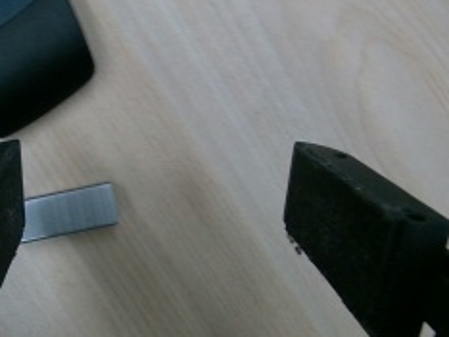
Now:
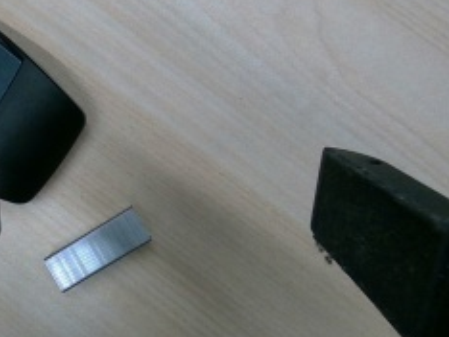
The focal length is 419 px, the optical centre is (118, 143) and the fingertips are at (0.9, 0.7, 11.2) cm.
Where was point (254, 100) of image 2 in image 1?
[270, 120]
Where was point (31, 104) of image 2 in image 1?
[45, 34]
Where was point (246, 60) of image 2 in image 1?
[278, 76]
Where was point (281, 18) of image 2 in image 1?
[327, 47]
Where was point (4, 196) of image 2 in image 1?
out of view
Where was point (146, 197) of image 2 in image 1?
[126, 178]
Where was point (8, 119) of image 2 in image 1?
[15, 40]
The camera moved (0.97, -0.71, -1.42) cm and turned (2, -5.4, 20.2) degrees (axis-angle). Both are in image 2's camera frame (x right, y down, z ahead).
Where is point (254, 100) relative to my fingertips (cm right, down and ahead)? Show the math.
Same point in image 1: (270, 120)
Lens distortion: small
Corrected for the turn = (270, 120) rotated by (-2, 5.4, -20.2) degrees = (299, 74)
Shift in x = 299 - 254 = 45 px
Pixels from centre = 299 - 118 = 181 px
Depth = (focal length * move right - pixels from centre * move ahead) / shift = (419 * 0.97 - 181 * (-1.42)) / 45 = (406.43 - (-257.02)) / 45 = 663.45 / 45 = 14.7 cm
Right of the camera = (x - centre x) * depth / focal length = (254 - 118) * 14.7 / 419 = 4.8 cm
Down from the camera = (y - centre y) * depth / focal length = (100 - 143) * 14.7 / 419 = -1.5 cm
From the fingertips = (right, down, depth) - fingertips = (4.8, -1.5, 14.7) - (0.9, 0.7, 11.2) = (3.9, -2.2, 3.5) cm
Between the fingers? no
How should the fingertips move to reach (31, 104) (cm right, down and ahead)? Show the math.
Same point in image 1: (45, 34)
Lens distortion: small
Corrected for the turn = (45, 34) rotated by (-2, 5.4, -20.2) degrees = (55, 75)
Shift in y = 75 - 104 = -29 px
Pixels from centre = 75 - 143 = -68 px
Depth = (focal length * move down - pixels from centre * move ahead) / shift = (419 * (-0.71) - (-68) * (-1.42)) / (-29) = (-297.49 - 96.56) / (-29) = -394.05 / (-29) = 13.6 cm
Right of the camera = (x - centre x) * depth / focal length = (31 - 118) * 13.6 / 419 = -2.8 cm
Down from the camera = (y - centre y) * depth / focal length = (104 - 143) * 13.6 / 419 = -1.3 cm
From the fingertips = (right, down, depth) - fingertips = (-2.8, -1.3, 13.6) - (0.9, 0.7, 11.2) = (-3.7, -2.0, 2.4) cm
Between the fingers? no
